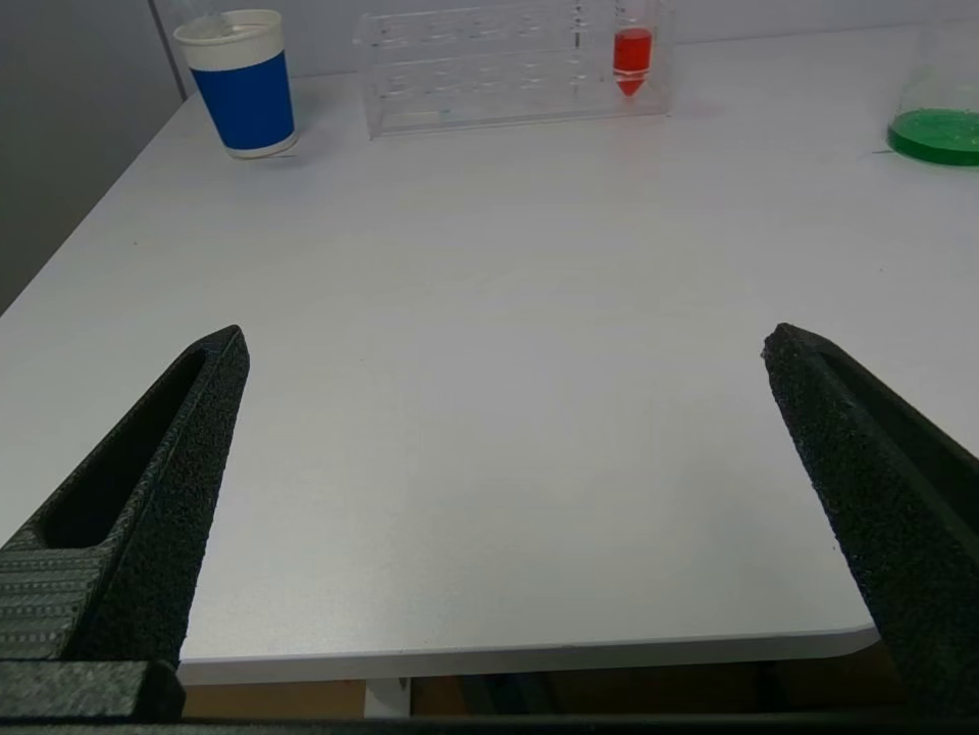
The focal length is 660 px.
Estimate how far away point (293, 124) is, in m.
0.536
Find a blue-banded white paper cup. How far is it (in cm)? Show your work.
Pixel: (240, 59)
Edge pixels: (204, 98), (286, 71)
Size in the image = √((286 - 204)² + (98 - 71)²) = 86 px
Actual size ≈ 6.6 cm
Distance = focal length · actual size / size in the image = 660 · 6.6 / 86 = 50.7 cm
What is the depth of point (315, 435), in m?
0.293
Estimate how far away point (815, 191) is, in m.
0.418
